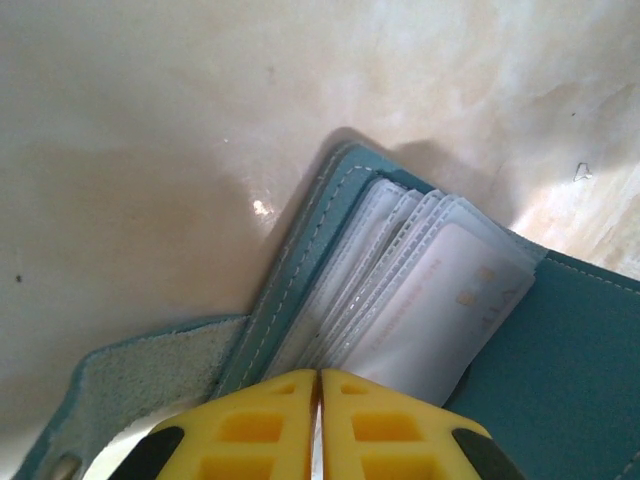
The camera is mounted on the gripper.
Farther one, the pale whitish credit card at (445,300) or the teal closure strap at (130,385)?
pale whitish credit card
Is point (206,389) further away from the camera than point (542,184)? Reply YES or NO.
NO.
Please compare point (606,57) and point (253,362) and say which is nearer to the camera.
point (253,362)
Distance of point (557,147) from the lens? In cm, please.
12.2
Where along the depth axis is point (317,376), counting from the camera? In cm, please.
8.7
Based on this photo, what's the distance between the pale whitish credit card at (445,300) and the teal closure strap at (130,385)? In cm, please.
7.1
